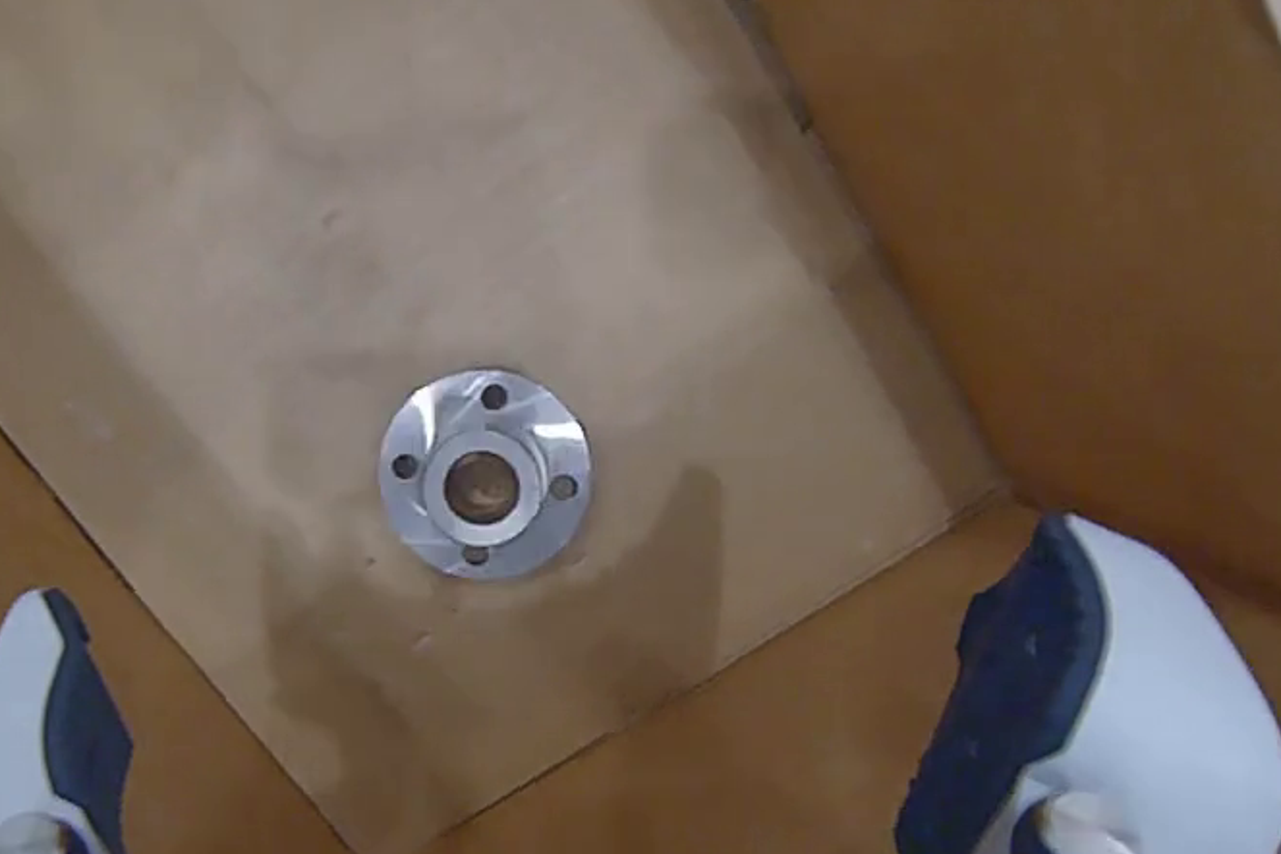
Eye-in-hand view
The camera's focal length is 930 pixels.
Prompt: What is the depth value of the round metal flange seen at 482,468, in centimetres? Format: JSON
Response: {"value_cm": 24.0}

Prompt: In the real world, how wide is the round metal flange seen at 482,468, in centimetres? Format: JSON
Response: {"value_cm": 5.4}

